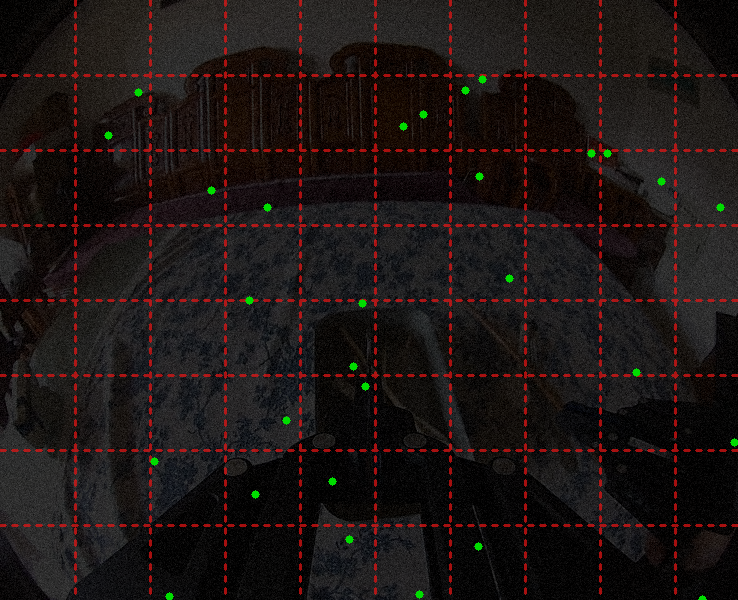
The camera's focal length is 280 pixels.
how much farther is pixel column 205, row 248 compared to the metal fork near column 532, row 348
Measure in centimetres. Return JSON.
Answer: {"estimate_cm": 16.7}
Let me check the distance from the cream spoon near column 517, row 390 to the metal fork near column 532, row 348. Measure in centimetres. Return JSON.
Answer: {"estimate_cm": 8.1}
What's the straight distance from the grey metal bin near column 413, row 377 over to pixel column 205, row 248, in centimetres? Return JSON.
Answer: {"estimate_cm": 47.8}
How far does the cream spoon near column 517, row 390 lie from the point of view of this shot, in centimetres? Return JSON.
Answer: {"estimate_cm": 29.0}
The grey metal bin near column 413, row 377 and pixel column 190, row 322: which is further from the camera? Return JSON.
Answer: {"estimate": "pixel column 190, row 322"}
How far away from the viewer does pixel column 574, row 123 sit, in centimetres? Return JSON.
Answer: {"estimate_cm": 99.3}
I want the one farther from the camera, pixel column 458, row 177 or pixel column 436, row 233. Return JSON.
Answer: {"estimate": "pixel column 458, row 177"}
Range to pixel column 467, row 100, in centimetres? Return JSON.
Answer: {"estimate_cm": 101.7}
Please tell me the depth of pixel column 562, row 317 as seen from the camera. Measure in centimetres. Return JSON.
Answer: {"estimate_cm": 38.1}
